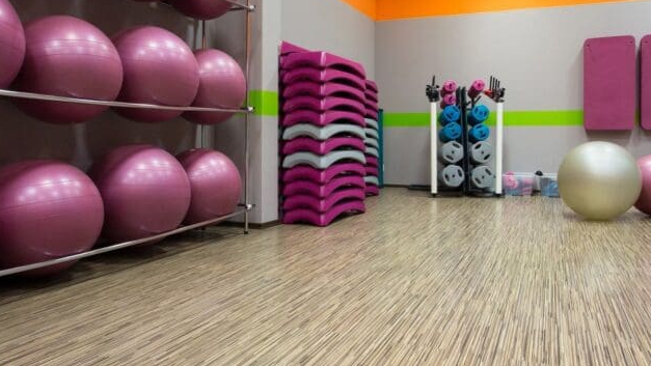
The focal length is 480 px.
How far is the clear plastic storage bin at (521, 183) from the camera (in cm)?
560.2
